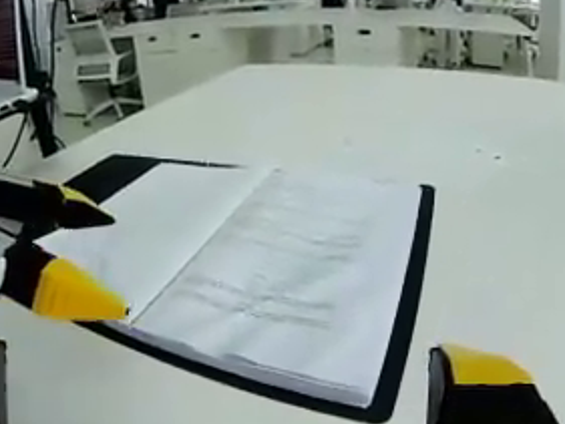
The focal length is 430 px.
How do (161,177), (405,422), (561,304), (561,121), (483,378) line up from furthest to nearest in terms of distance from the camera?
(561,121) → (161,177) → (561,304) → (405,422) → (483,378)

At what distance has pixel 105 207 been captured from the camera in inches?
19.28

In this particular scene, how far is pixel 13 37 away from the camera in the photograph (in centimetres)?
50.0

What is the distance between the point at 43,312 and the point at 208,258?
0.633ft

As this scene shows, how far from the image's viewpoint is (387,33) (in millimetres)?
2230

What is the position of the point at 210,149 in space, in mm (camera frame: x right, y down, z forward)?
(-110, -96, 640)

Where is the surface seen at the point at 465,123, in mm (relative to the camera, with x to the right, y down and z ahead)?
(319, -142, 673)

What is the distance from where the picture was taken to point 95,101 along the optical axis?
3.181 metres

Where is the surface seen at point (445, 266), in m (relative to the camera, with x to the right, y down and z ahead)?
(0.147, 0.050, 0.360)

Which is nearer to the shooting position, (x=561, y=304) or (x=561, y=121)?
(x=561, y=304)

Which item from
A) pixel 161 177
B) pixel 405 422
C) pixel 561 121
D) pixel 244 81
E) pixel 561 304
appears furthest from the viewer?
pixel 244 81

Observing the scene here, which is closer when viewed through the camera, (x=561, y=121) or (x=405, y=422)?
(x=405, y=422)

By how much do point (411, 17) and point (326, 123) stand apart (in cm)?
229.3

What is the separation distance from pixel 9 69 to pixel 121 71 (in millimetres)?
2799

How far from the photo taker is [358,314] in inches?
11.93

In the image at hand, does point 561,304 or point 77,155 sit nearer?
point 561,304

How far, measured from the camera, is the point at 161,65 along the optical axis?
2757 millimetres

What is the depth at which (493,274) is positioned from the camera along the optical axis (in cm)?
34.4

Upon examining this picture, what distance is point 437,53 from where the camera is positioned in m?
4.279

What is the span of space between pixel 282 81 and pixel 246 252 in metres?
0.730

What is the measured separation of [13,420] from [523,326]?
0.377 m

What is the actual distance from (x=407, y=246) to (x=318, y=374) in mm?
166

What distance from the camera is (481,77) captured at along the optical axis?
96.6cm
